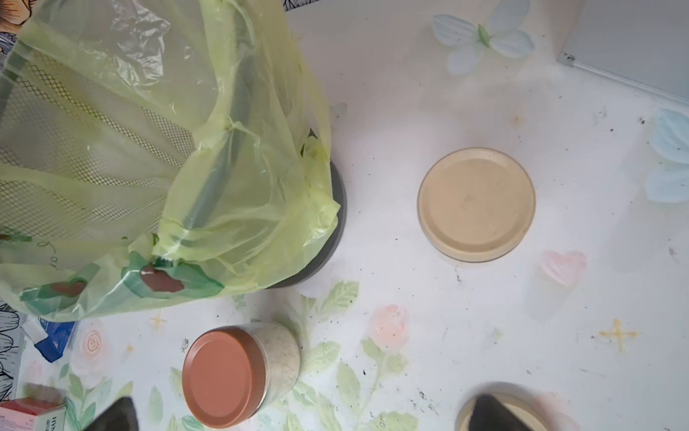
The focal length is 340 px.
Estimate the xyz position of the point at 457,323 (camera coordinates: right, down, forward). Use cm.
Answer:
(11.4, 10.4, 36.7)

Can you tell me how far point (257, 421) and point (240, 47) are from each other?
0.397 metres

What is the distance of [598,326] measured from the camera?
13.36 inches

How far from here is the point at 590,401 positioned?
33.1 centimetres

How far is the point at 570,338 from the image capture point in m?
0.343

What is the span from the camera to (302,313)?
0.410 meters

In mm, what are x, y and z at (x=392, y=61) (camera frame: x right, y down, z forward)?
(57, -181, 438)

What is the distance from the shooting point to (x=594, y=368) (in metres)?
0.334

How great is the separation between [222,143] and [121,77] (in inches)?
7.52

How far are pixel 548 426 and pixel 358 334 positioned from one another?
0.187 meters

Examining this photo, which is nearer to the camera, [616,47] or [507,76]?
[616,47]

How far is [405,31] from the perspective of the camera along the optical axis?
0.441m

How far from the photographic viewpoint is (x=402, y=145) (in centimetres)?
41.5

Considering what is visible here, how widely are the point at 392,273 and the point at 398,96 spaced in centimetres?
20.0

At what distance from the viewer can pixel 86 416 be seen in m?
0.461

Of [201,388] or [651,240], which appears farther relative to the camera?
[651,240]

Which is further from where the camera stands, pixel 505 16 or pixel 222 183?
pixel 505 16

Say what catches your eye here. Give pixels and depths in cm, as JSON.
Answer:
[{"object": "bag", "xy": [248, 111], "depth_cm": 16.0}, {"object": "bin", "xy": [79, 136], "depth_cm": 28.8}]
